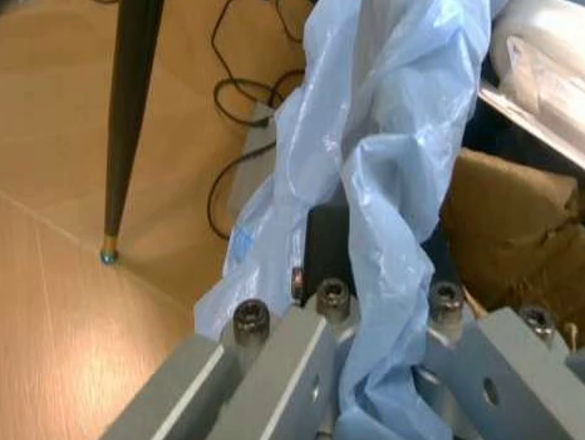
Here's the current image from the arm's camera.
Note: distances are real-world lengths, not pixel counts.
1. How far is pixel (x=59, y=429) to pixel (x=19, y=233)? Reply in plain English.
The segment joining pixel (x=59, y=429) and pixel (x=19, y=233) has a length of 312 millimeters.
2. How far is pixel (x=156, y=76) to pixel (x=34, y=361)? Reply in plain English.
The segment joining pixel (x=156, y=76) and pixel (x=34, y=361) has a length of 565 millimeters.
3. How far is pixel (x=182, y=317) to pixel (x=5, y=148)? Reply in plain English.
The segment joining pixel (x=182, y=317) and pixel (x=5, y=148) has a length of 473 millimeters.
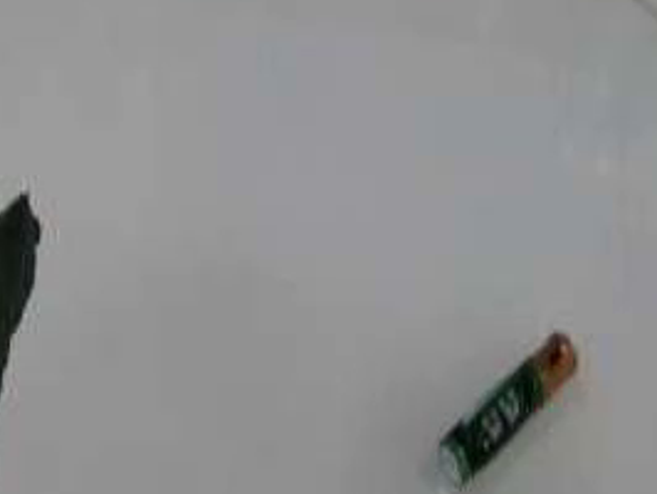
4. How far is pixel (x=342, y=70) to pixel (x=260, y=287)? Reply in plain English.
The segment joining pixel (x=342, y=70) and pixel (x=260, y=287) has a length of 83 millimeters.
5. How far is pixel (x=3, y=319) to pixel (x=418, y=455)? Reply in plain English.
The segment joining pixel (x=3, y=319) and pixel (x=418, y=455) has a length of 128 millimeters.
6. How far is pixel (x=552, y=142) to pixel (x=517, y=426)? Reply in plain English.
The segment joining pixel (x=552, y=142) and pixel (x=517, y=426) has a length of 90 millimeters.
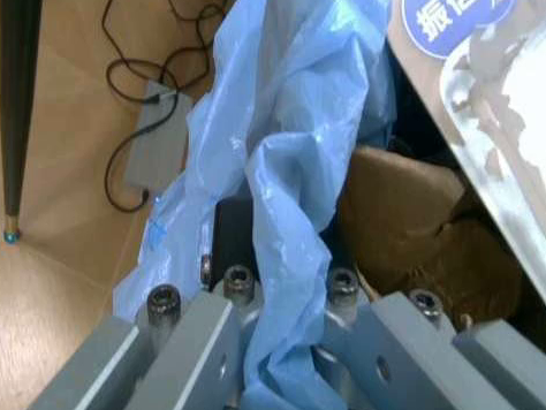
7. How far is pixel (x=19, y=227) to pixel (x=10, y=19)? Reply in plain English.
The segment joining pixel (x=19, y=227) and pixel (x=10, y=19) has a length of 512 millimeters.
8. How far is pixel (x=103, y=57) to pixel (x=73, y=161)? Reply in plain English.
The segment joining pixel (x=103, y=57) and pixel (x=73, y=161) has a length of 271 millimeters.
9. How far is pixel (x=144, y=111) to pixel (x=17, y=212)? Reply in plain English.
The segment joining pixel (x=144, y=111) and pixel (x=17, y=212) has a length of 378 millimeters.
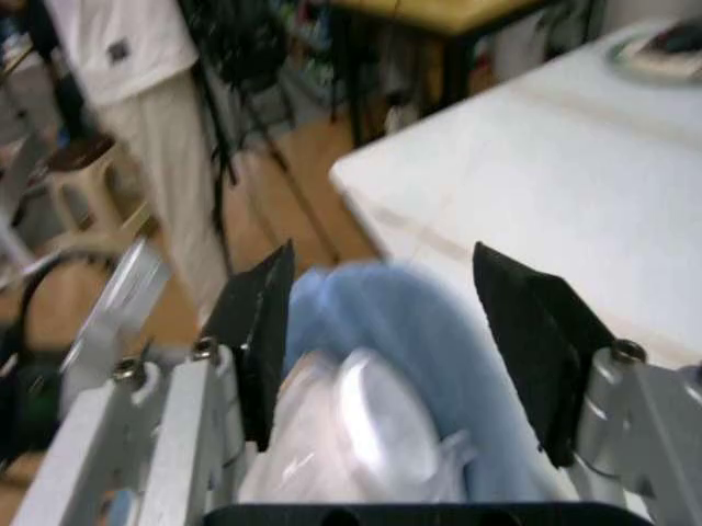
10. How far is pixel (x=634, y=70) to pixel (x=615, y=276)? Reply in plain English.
The segment joining pixel (x=634, y=70) and pixel (x=615, y=276) has a length of 468 millimeters.
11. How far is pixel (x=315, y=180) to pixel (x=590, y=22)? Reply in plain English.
The segment joining pixel (x=315, y=180) and pixel (x=590, y=22) has a length of 1448 millimeters.
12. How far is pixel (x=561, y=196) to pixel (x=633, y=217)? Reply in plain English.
The segment joining pixel (x=561, y=196) and pixel (x=633, y=217) has a length of 79 millimeters.
